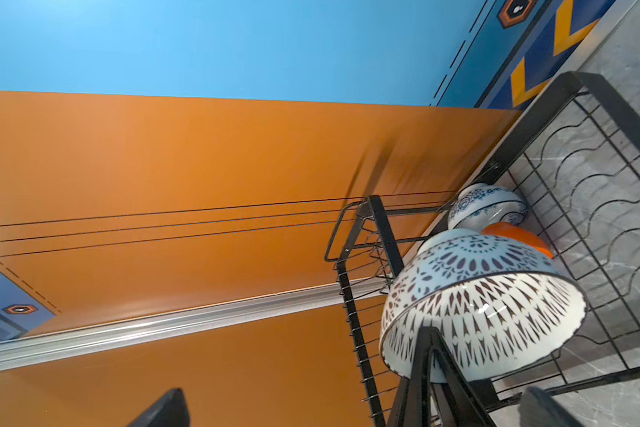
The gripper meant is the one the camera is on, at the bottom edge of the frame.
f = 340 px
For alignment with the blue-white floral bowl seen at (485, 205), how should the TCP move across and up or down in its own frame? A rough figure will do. Right: 0.18 m, down: 0.11 m
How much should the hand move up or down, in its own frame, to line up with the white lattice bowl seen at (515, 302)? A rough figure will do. Down: 0.06 m
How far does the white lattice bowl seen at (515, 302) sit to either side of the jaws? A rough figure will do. Right: 0.11 m
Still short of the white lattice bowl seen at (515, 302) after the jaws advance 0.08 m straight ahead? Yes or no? Yes
